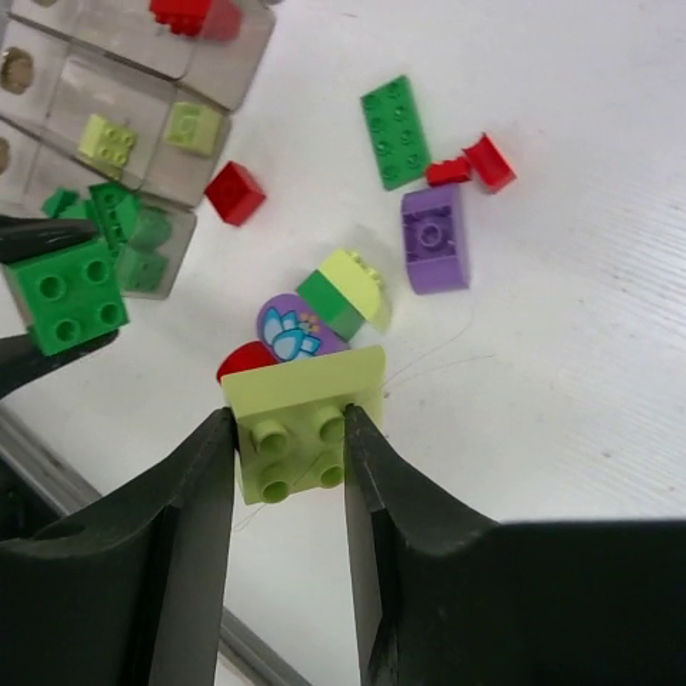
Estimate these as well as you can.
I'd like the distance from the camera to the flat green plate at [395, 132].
13.6 inches
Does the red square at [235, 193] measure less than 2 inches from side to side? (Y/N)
Y
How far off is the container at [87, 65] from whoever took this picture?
19.8 inches
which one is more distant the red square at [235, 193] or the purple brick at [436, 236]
the red square
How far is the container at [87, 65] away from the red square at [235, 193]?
9.2 inches
